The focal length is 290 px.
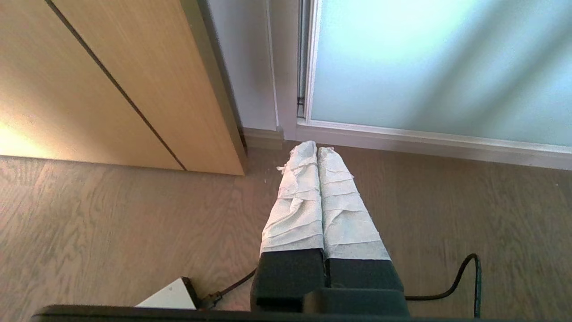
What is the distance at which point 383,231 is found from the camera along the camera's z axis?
660 millimetres

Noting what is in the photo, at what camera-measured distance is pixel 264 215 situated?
2.163ft

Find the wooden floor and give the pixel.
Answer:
[112, 223]
